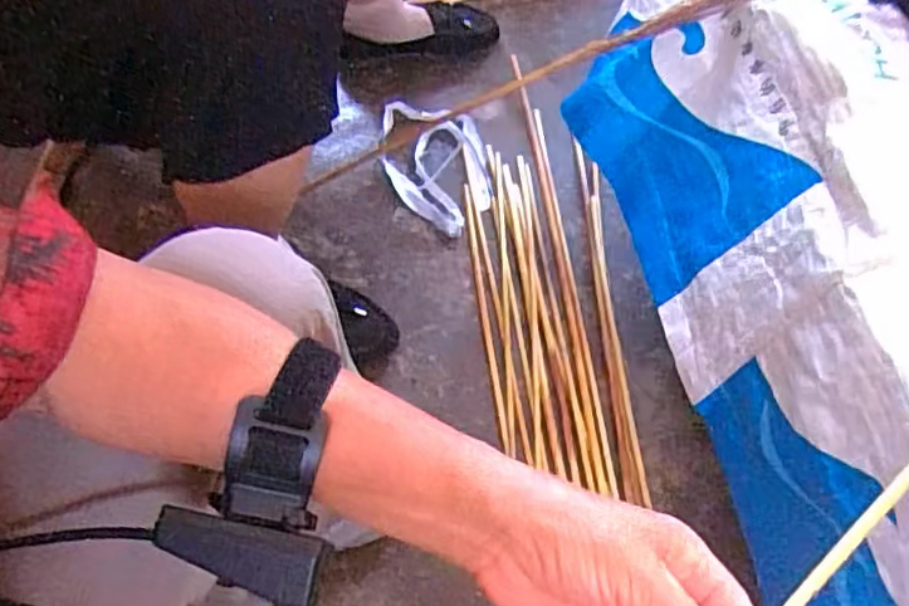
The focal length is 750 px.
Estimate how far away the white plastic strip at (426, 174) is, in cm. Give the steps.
Endpoints: (439, 111), (440, 233)
Physical span ≈ 15.6 cm
Apparent span = √((440 - 439)² + (233 - 111)²) = 122 px
Distance from the camera = focal length · physical span / apparent span = 750 · 15.6 / 122 = 95.9 cm
